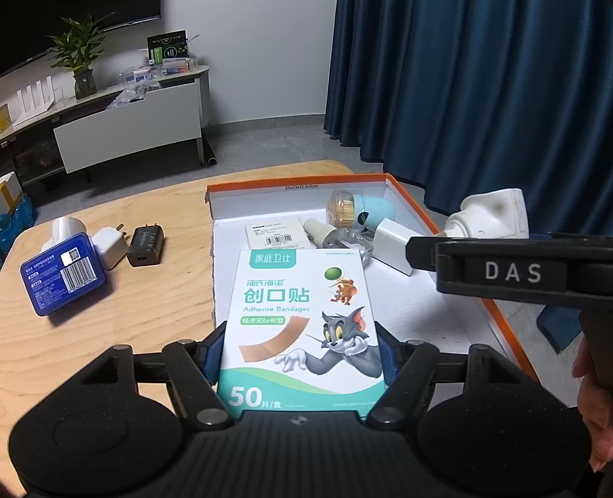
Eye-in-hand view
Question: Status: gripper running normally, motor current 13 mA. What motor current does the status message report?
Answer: 13 mA

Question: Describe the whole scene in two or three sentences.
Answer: A black gripper is in front of a light wooden table, with a box of adhesive bandages between its jaws. Behind it is a white tray with an orange rim holding several small items, and a blue box and a few small objects sit on the table to the left. In the background are a cabinet with a plant on it and a dark blue curtain.

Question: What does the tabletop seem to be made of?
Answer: Light-coloured wood

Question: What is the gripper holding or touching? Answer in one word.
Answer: Bandages

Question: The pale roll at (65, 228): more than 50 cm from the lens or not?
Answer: no

